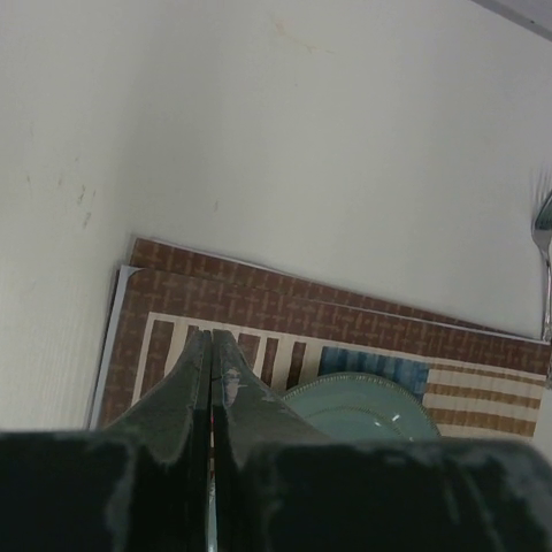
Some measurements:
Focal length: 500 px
The side of the gripper that the silver fork is on is the right.
The plate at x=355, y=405 sits 38.2 cm from the camera.
The approach depth from the fingertips to the silver fork is about 25.3 cm.
With respect to the fingers, the plate is located on the right.
